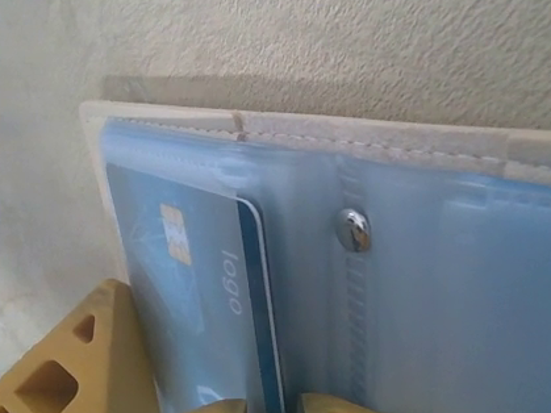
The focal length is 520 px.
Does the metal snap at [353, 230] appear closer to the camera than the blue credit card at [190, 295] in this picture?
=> Yes
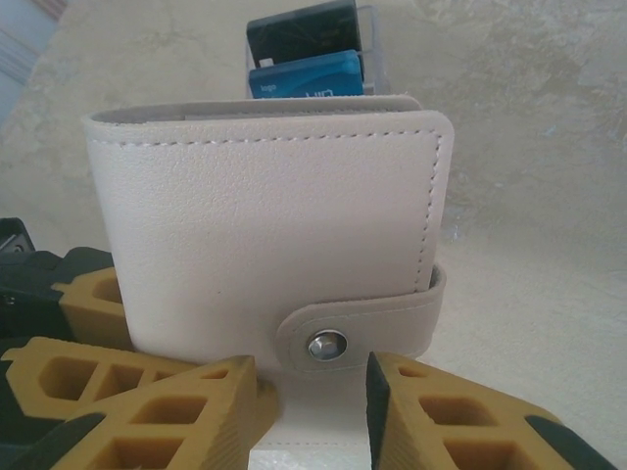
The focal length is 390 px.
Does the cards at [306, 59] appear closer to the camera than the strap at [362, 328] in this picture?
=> No
